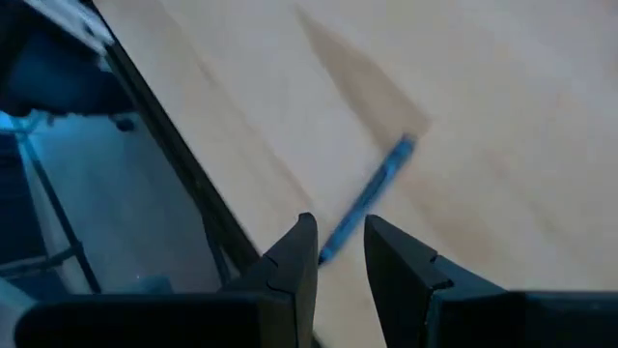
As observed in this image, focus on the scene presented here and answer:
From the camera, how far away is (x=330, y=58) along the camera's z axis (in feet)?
0.608

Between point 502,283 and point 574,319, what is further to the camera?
point 502,283

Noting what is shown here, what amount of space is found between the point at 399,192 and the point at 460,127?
4.5 centimetres

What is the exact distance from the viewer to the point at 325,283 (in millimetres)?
186

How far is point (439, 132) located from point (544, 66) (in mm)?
53

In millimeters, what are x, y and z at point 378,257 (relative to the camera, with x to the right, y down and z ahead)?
(18, 23, 88)

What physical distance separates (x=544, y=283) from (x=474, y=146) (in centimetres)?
7.0

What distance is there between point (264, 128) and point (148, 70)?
12.3 centimetres

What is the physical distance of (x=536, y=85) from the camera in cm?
14.3

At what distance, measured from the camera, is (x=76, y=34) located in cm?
27.0

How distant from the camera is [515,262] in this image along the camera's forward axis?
147mm

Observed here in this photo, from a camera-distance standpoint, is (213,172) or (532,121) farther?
(213,172)

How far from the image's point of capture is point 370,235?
0.095 metres

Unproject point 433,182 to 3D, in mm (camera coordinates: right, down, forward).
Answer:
(61, 4, 162)

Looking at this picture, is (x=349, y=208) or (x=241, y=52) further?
(x=241, y=52)

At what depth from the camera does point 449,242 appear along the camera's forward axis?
15.8cm

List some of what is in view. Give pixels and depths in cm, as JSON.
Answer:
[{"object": "blue-grey crayon", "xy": [372, 196], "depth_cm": 16.9}]

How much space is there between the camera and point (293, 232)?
8.9 centimetres
